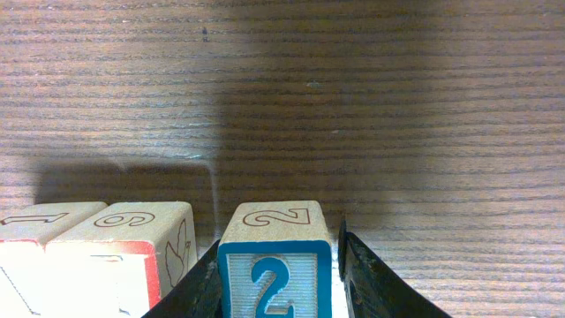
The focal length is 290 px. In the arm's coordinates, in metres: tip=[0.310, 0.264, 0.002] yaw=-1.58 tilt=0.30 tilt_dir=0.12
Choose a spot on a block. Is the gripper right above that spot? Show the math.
Block: at (275, 247)
Spot straight below the gripper: (279, 262)
Error right in the picture ≈ 0.000 m
Error up in the picture ≈ 0.014 m
Picture right, in the arm's axes = (cos(yaw), sin(yaw)) = (cos(-1.58), sin(-1.58)) = (-0.009, -1.000)
Picture up, in the arm's axes = (-sin(yaw), cos(yaw)) = (1.000, -0.009)
Move = error right × picture right + error up × picture up = 0.000 × (-0.009, -1.000) + 0.014 × (1.000, -0.009) = (0.014, 0.000) m
New position = tip + move = (0.310, 0.264) + (0.014, 0.000) = (0.324, 0.264) m
Length of the move = √(0.014² + 0.000²) = 0.014 m
Lined up (within 0.02 m)? 0.014 < 0.02, so yes
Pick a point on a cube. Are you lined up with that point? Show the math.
Cube: at (30, 226)
Spot straight below the gripper: (279, 262)
Error right in the picture ≈ -0.072 m
Error up in the picture ≈ 0.015 m
Picture right, in the arm's axes = (cos(yaw), sin(yaw)) = (cos(-1.58), sin(-1.58)) = (-0.009, -1.000)
Picture up, in the arm's axes = (-sin(yaw), cos(yaw)) = (1.000, -0.009)
Move = error right × picture right + error up × picture up = -0.072 × (-0.009, -1.000) + 0.015 × (1.000, -0.009) = (0.016, 0.072) m
New position = tip + move = (0.310, 0.264) + (0.016, 0.072) = (0.326, 0.336) m
Length of the move = √(0.016² + 0.072²) = 0.074 m
Lined up (within 0.02 m)? 0.074 ≥ 0.02, so no
